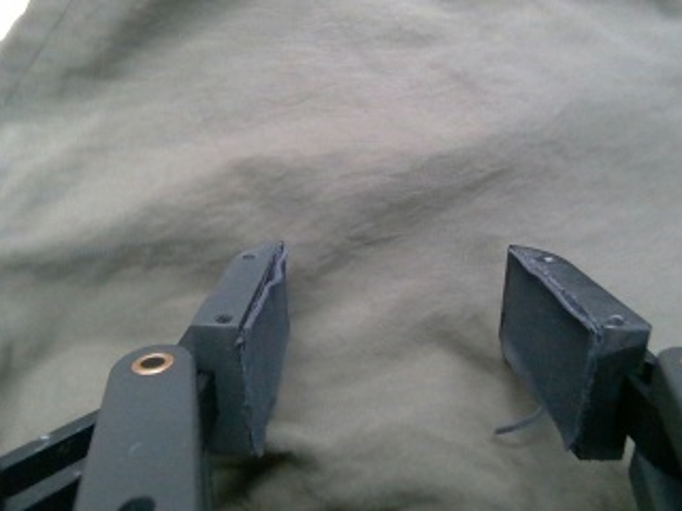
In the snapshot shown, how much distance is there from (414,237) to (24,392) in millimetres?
99

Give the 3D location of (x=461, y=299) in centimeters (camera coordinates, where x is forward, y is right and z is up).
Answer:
(10.4, 2.7, -1.0)

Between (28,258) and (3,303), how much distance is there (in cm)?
1.3

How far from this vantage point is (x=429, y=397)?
9.4cm

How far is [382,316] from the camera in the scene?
4.01 inches

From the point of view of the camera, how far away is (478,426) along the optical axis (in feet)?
0.300

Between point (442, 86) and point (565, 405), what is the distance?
0.115m

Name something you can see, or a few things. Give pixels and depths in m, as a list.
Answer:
- cloth (395, 192): 0.132 m

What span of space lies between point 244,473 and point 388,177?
8.5cm

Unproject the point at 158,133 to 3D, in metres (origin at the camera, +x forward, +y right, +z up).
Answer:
(0.147, -0.057, 0.039)

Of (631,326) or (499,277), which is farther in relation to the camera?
(499,277)

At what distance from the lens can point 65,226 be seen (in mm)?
126

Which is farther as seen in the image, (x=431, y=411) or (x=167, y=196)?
(x=167, y=196)

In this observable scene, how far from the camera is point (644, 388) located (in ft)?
0.214

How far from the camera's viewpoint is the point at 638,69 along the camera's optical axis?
0.523ft

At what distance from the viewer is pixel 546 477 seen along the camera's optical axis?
0.288 ft

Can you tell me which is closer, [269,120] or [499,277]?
[499,277]

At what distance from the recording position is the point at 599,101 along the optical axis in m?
0.151
